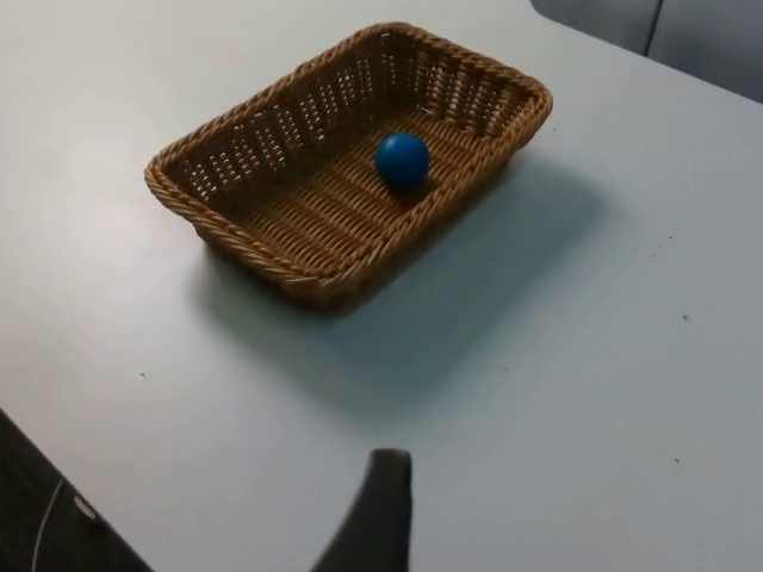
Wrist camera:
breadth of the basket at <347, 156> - 0.18 metres
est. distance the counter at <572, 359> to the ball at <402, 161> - 0.20 metres
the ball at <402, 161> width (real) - 0.05 metres
